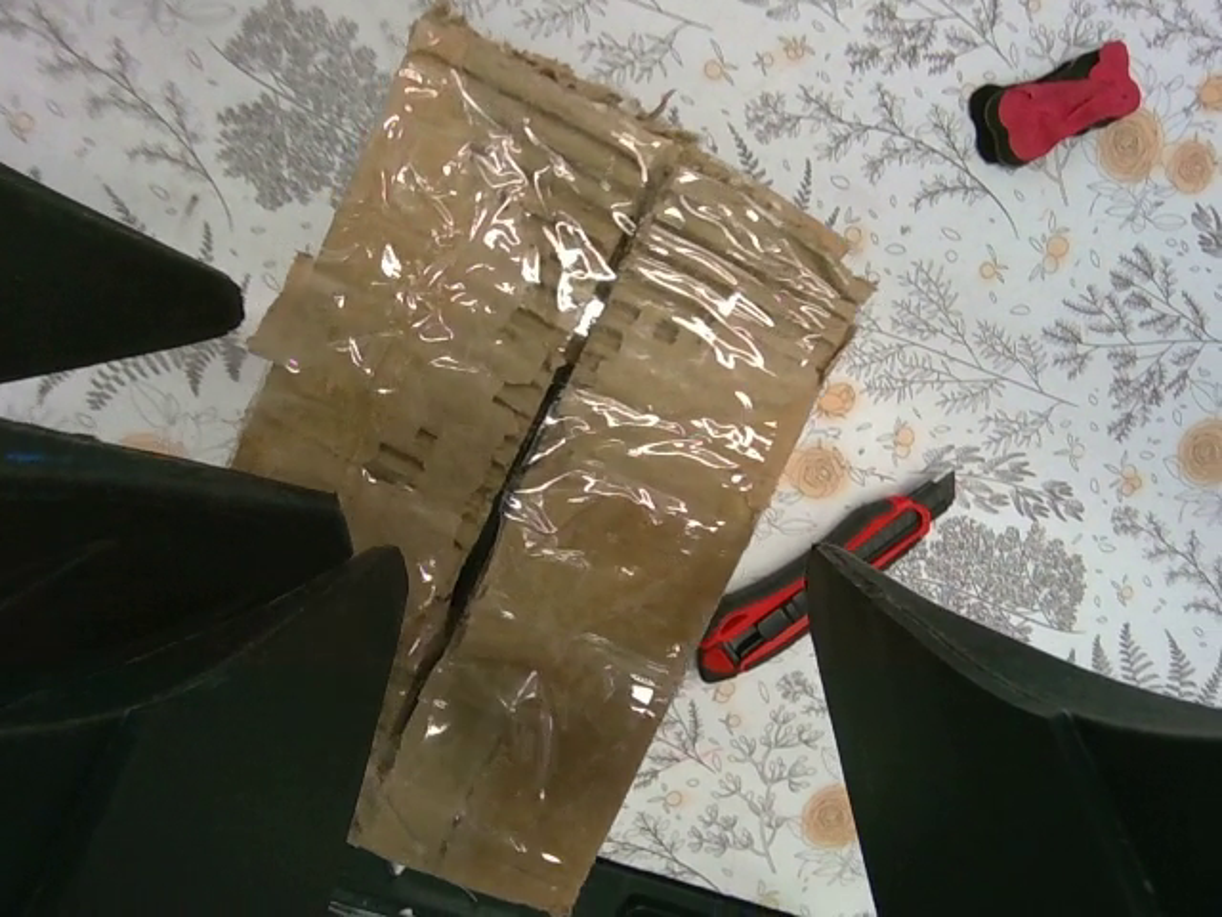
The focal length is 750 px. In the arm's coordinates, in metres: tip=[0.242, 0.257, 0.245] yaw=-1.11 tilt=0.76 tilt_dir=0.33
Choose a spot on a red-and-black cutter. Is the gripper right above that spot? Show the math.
Red-and-black cutter: pixel (757, 621)
Going straight down, the gripper lands at: (600, 553)
Gap right in the image ≈ 0.104 m
Gap up in the image ≈ -0.087 m
Image right, in the arm's axes = (cos(yaw), sin(yaw)) = (cos(-1.11), sin(-1.11)) = (0.445, -0.896)
Image up, in the arm's axes = (-sin(yaw), cos(yaw)) = (0.896, 0.445)
Move = gap right × image right + gap up × image up = 0.104 × (0.445, -0.896) + (-0.087) × (0.896, 0.445) = (-0.032, -0.132) m
New position = tip + move = (0.242, 0.257) + (-0.032, -0.132) = (0.210, 0.125) m
Distance to move = √((-0.032)² + (-0.132)²) = 0.136 m
Lined up (within 0.02 m)? 0.136 ≥ 0.02, so no
